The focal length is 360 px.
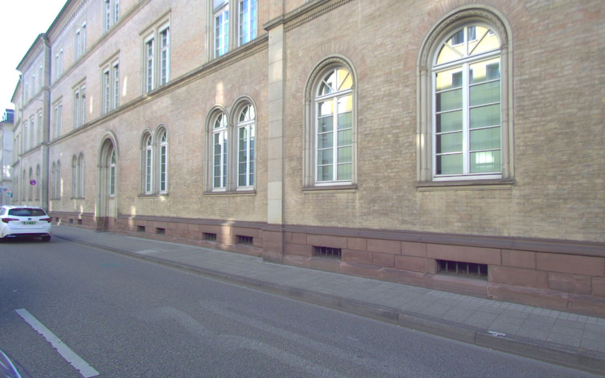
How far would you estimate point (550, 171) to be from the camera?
5115 mm

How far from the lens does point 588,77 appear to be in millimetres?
4869

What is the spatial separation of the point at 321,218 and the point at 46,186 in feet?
91.5

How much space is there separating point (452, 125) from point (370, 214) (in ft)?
7.33

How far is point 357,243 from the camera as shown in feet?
23.7

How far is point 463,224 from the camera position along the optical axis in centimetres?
592

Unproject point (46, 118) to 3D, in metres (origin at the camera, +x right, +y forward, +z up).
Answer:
(-19.61, 27.67, 5.24)

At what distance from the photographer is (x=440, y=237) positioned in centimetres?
616

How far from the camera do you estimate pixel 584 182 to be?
4.80 m

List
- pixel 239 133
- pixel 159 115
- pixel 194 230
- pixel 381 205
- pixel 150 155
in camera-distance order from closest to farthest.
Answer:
1. pixel 381 205
2. pixel 239 133
3. pixel 194 230
4. pixel 159 115
5. pixel 150 155

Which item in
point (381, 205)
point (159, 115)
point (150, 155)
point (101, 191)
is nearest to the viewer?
point (381, 205)

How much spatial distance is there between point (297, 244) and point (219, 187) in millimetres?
4929

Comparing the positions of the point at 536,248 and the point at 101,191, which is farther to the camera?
the point at 101,191

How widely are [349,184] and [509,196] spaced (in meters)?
2.96

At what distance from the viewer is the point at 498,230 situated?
219 inches

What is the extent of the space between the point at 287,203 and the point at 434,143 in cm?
374

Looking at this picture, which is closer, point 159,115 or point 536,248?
point 536,248

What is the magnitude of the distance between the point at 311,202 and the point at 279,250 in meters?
1.46

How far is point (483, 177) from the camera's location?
592 centimetres

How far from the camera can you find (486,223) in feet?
18.6

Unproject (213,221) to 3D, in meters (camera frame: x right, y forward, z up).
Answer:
(-2.84, 11.53, -1.01)

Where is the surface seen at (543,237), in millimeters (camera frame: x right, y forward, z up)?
(3429, 5123, -673)

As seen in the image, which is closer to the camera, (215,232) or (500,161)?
(500,161)
